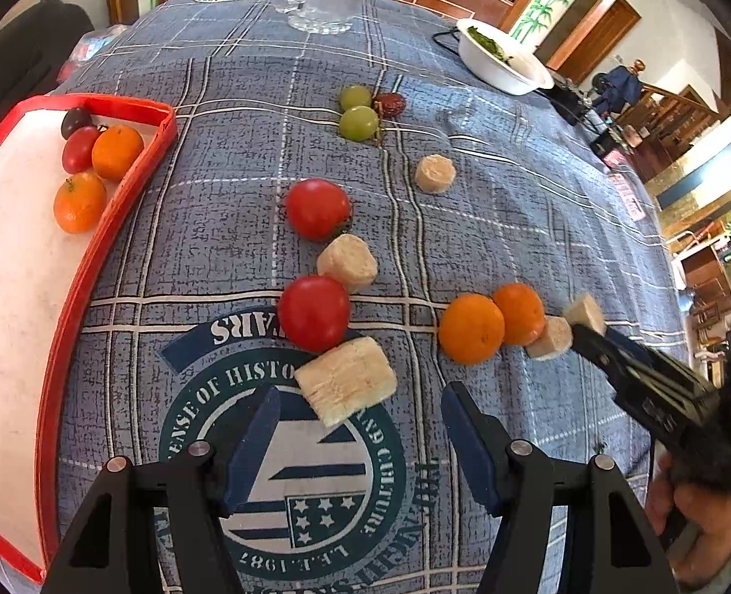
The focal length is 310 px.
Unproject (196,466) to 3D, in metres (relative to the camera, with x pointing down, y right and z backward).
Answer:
(0.044, -0.044, -0.062)

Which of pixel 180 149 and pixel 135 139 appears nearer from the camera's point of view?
pixel 135 139

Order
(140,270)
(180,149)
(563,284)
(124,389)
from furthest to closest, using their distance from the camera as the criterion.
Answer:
(563,284) > (180,149) > (140,270) > (124,389)

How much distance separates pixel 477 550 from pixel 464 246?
18.4 centimetres

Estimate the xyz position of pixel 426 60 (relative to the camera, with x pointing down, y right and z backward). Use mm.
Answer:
(-284, 74, -282)

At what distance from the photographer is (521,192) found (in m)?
0.227

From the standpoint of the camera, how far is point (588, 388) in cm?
18.8

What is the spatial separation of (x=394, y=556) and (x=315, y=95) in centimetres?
31.2

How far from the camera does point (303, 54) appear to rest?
0.744ft

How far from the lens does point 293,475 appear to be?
0.120 meters

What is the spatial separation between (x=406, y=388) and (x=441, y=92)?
9.52 inches

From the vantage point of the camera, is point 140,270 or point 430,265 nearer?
point 140,270

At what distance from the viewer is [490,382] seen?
0.540 ft

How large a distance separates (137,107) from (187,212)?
9.3 cm

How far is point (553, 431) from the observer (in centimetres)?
16.6

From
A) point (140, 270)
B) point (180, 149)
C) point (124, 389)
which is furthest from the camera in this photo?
point (180, 149)

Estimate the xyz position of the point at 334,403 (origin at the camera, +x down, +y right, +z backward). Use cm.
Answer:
(4.2, -1.2, -11.6)

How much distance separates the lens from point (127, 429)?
10.1 cm

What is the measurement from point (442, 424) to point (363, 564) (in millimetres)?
86

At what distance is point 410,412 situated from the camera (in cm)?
14.3

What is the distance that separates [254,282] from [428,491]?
13.8cm

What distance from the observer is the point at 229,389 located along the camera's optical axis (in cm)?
12.4

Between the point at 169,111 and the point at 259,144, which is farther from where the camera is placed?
the point at 259,144
